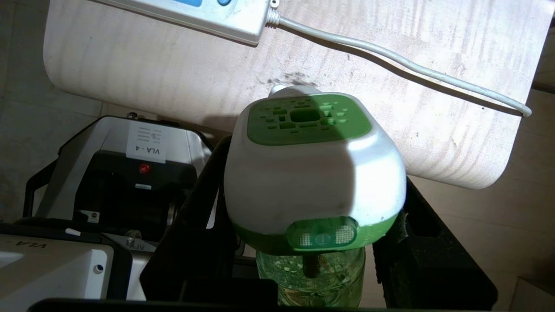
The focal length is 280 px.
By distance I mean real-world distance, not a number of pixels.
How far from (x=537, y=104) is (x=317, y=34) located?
1564 mm

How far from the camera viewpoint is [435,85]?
29.4cm

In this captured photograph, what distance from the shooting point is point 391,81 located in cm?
28.9

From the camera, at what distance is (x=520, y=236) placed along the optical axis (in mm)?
1369

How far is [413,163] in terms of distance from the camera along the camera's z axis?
310 mm

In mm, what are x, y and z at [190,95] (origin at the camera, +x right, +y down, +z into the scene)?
(-87, -59, 277)

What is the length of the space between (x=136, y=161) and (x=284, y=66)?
69.7 cm

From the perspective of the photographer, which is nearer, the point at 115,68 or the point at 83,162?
the point at 115,68

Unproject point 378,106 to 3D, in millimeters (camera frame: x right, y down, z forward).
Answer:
(106, -51, 291)

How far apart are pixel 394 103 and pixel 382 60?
0.05 meters

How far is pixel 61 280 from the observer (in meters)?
0.30

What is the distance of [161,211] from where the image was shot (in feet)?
2.92

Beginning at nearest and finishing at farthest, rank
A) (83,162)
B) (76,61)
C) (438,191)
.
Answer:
(76,61) → (83,162) → (438,191)

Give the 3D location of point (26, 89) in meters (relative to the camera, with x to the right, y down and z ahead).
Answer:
(-0.955, -0.250, 1.047)

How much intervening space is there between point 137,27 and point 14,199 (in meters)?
1.26

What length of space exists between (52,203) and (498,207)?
1832mm

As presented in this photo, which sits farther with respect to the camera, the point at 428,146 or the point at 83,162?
the point at 83,162

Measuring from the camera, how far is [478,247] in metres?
1.36

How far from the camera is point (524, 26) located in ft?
0.98

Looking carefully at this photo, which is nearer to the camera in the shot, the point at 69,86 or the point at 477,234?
the point at 69,86

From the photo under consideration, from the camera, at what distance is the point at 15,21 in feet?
3.32

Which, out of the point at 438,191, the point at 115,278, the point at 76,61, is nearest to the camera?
the point at 76,61

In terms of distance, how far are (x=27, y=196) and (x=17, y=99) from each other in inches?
18.30
